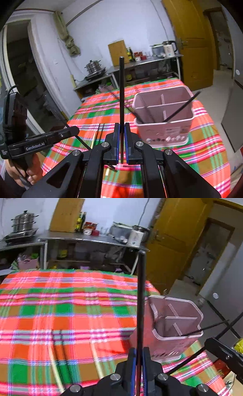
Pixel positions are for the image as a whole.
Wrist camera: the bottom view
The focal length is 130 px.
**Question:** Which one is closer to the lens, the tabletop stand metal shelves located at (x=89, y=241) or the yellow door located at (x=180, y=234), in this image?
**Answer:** the tabletop stand metal shelves

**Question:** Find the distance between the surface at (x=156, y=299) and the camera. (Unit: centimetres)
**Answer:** 29.0 centimetres

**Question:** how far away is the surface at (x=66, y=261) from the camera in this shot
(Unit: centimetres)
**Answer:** 148.4 centimetres

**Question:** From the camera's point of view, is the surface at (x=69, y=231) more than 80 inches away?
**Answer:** no

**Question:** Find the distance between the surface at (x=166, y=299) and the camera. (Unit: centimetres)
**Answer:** 29.7 centimetres

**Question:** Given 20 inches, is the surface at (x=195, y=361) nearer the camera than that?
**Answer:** yes

